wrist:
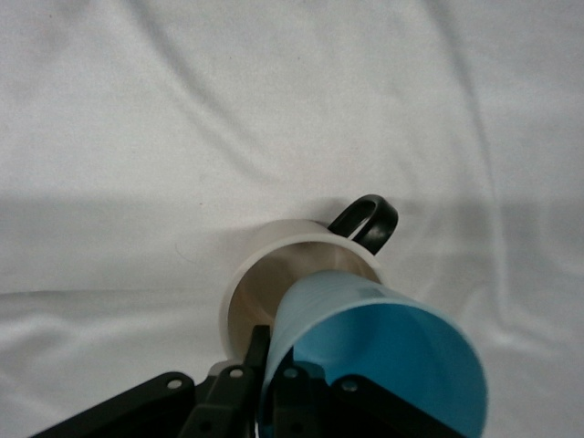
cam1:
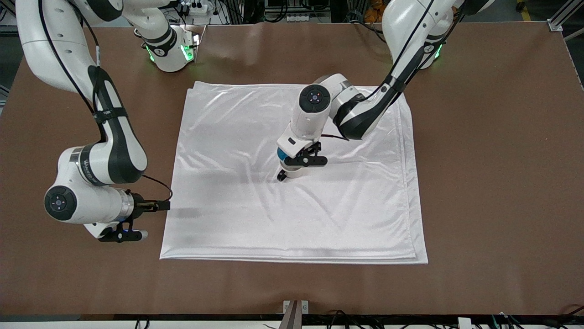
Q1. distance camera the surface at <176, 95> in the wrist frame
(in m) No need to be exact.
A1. 0.24m

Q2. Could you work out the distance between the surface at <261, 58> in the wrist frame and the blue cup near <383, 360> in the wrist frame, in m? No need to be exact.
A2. 0.21m

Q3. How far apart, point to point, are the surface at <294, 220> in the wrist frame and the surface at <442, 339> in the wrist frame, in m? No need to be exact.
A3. 0.13m

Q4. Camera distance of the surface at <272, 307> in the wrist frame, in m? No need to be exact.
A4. 0.26m

